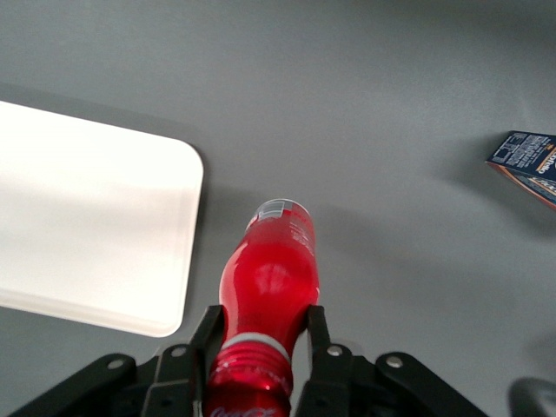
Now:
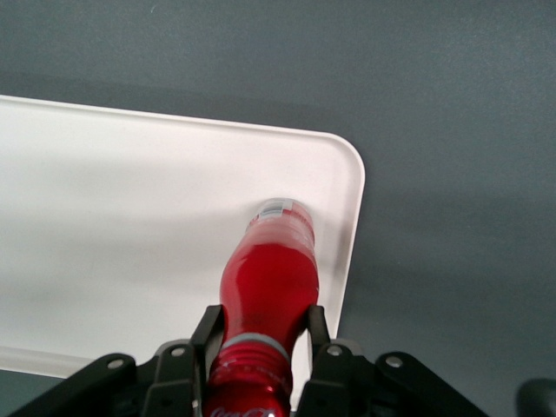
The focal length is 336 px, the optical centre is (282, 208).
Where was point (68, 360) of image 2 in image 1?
out of view
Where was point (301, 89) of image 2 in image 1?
[163, 110]
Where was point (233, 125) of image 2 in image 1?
[115, 129]
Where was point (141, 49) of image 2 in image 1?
[52, 69]
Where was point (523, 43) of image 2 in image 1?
[309, 96]
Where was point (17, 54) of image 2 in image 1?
out of view
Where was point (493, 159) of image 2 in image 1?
[293, 170]
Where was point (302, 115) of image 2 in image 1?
[164, 127]
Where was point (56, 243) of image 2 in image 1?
out of view
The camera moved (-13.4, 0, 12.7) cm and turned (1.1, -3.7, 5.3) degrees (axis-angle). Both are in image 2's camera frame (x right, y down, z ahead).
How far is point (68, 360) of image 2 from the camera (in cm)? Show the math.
Match in image 1: out of view, so can't triangulate
Depth ≈ 33.9 cm
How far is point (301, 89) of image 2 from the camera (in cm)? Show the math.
Match in image 1: (163, 110)
Lens distortion: small
Without the rotation = (163, 110) rotated by (-1.1, 3.7, -5.3) degrees = (179, 129)
Disparity in x = 179 − 301 = -122 px
Pixels from centre = 179 − 282 = -103 px
Depth = (focal length × move right − pixels from centre × move ahead) ÷ disparity = (336 × (-13.4) − (-103) × 12.7) ÷ (-122) = (-4502.4 − (-1308.1)) ÷ (-122) = -3194.3 ÷ (-122) = 26.2 cm
